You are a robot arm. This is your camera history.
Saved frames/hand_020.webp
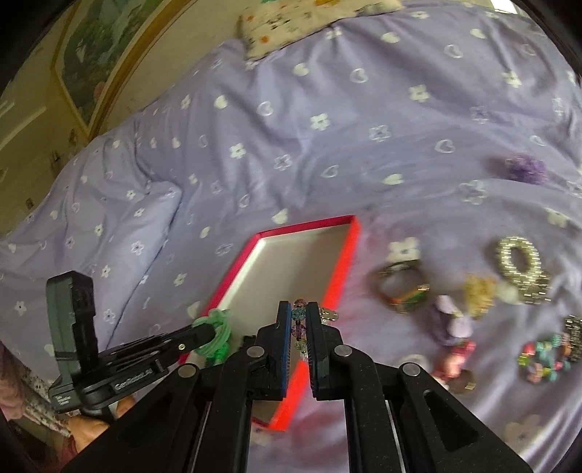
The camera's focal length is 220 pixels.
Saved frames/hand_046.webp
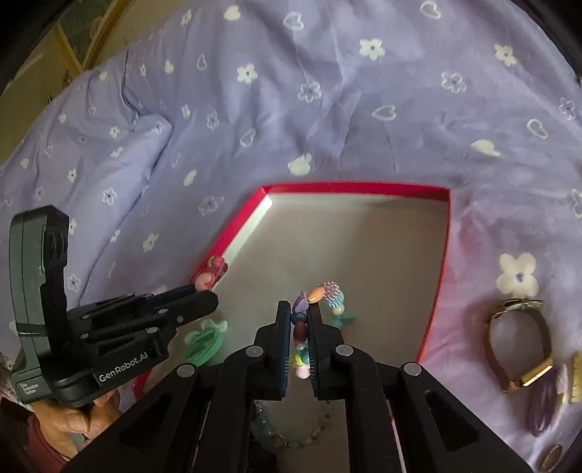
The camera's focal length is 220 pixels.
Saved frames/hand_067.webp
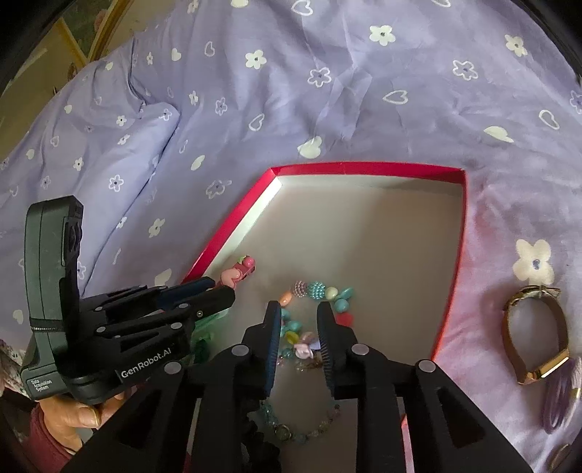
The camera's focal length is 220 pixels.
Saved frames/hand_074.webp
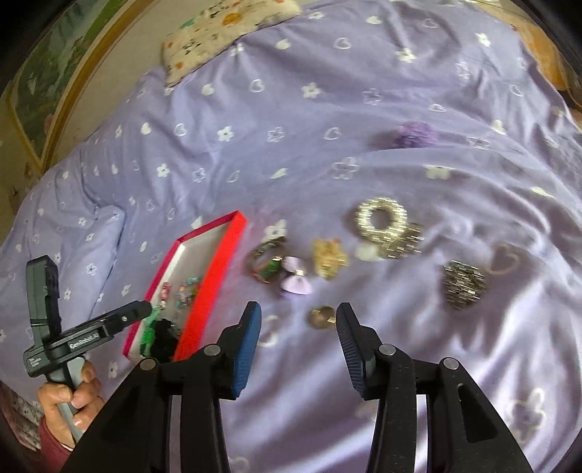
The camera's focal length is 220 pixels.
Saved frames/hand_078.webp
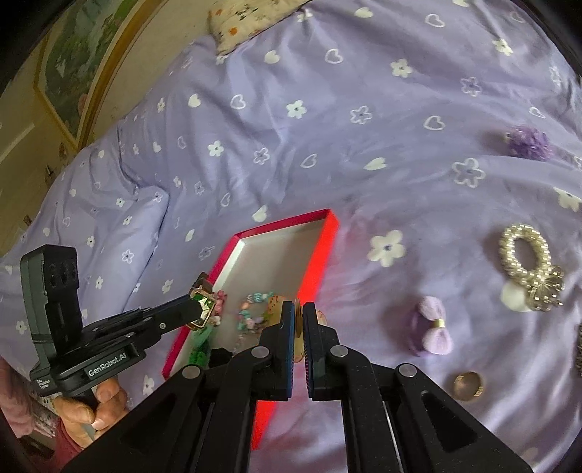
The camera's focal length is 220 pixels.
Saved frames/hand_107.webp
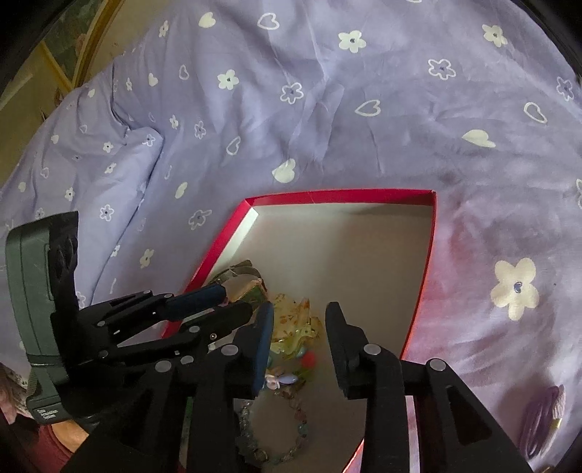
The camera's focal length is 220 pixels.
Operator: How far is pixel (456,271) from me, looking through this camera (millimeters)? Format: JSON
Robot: {"estimate_mm": 121}
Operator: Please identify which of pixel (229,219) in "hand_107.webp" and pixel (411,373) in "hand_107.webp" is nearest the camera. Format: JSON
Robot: {"estimate": "pixel (411,373) in \"hand_107.webp\""}
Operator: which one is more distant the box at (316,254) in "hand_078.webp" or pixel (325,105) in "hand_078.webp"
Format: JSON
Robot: {"estimate": "pixel (325,105) in \"hand_078.webp\""}
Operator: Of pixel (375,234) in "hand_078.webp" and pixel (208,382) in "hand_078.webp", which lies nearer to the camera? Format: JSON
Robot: {"estimate": "pixel (208,382) in \"hand_078.webp\""}
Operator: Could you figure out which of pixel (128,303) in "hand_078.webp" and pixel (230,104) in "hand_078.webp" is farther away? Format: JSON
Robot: {"estimate": "pixel (128,303) in \"hand_078.webp\""}
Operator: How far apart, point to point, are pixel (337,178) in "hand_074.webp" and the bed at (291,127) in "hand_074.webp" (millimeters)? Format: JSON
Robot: {"estimate_mm": 247}
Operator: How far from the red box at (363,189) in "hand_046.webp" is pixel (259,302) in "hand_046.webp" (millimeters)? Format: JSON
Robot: {"estimate_mm": 138}
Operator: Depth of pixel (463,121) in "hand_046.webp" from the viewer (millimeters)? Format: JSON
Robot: {"estimate_mm": 188}
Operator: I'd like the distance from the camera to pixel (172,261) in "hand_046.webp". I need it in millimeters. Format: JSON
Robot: {"estimate_mm": 276}
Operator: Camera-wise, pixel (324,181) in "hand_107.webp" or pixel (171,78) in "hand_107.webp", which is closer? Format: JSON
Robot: {"estimate": "pixel (324,181) in \"hand_107.webp\""}
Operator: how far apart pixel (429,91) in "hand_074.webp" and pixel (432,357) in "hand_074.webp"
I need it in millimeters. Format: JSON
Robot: {"estimate_mm": 505}
